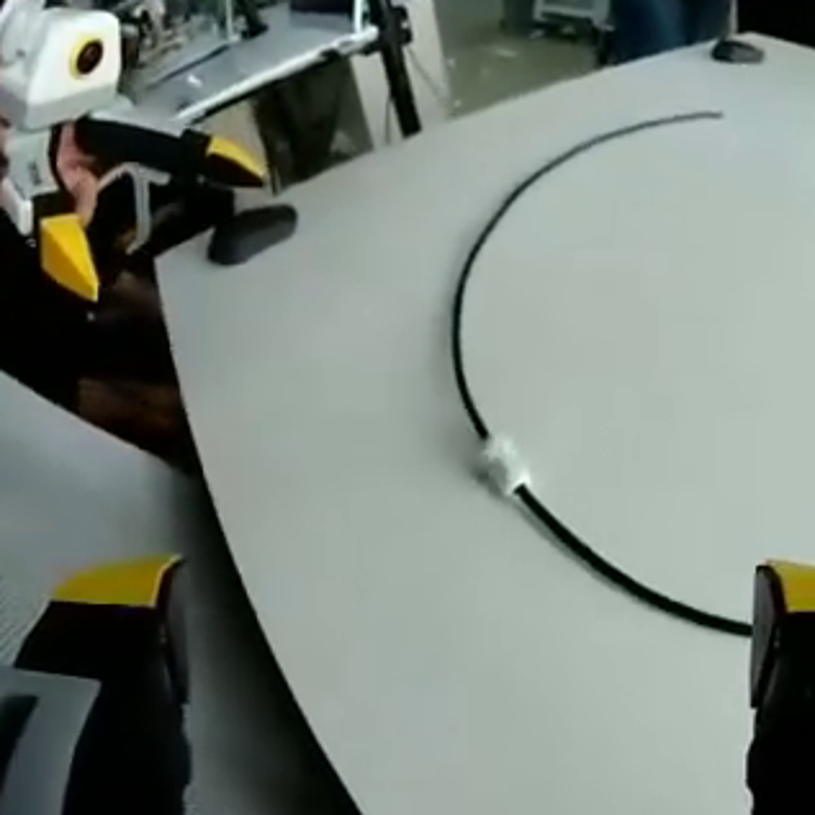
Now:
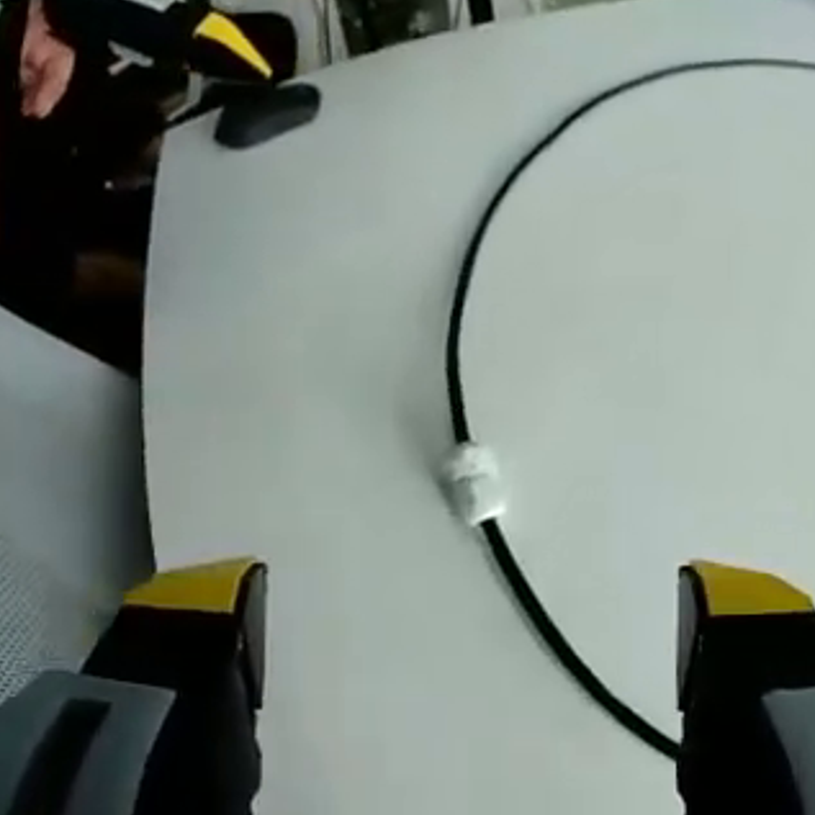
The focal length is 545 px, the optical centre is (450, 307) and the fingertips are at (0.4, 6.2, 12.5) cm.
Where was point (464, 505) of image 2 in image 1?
[499, 480]
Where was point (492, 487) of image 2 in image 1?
[513, 462]
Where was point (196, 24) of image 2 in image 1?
[206, 146]
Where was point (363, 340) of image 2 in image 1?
[387, 387]
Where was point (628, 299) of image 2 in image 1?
[587, 319]
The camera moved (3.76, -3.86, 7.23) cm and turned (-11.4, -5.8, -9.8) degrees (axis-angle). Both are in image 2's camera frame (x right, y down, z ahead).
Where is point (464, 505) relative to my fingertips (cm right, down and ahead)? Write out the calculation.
Same point in image 1: (499, 480)
Lens distortion: small
Corrected for the turn = (499, 480) rotated by (11.4, 5.8, 9.8) degrees = (532, 378)
Disparity in y = 378 - 505 = -127 px
Pixels from centre = 378 - 307 = 71 px
Depth = (focal length · move down - pixels from centre · move ahead) / disparity = (545 · (-3.86) - 71 · 7.23) / (-127) = (-2103.7 - 513.33) / (-127) = -2617.03 / (-127) = 20.6 cm
Right of the camera ≈ 0.6 cm
Down from the camera ≈ 7.9 cm
From the fingertips = (right, down, depth) - fingertips = (0.6, 7.9, 20.6) - (0.4, 6.2, 12.5) = (0.2, 1.7, 8.1) cm
If I closed now, would that point be between the fingertips? no
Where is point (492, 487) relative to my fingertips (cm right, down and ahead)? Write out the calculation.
Same point in image 1: (513, 462)
Lens distortion: small
Corrected for the turn = (513, 462) rotated by (11.4, 5.8, 9.8) degrees = (548, 364)
Disparity in y = 364 - 487 = -123 px
Pixels from centre = 364 - 307 = 57 px
Depth = (focal length · move down - pixels from centre · move ahead) / disparity = (545 · (-3.86) - 57 · 7.23) / (-123) = (-2103.7 - 412.11) / (-123) = -2515.81 / (-123) = 20.5 cm
Right of the camera ≈ 1.6 cm
Down from the camera ≈ 7.0 cm
From the fingertips = (right, down, depth) - fingertips = (1.6, 7.0, 20.5) - (0.4, 6.2, 12.5) = (1.2, 0.8, 8.0) cm
If I closed now, would that point be between the fingertips? no
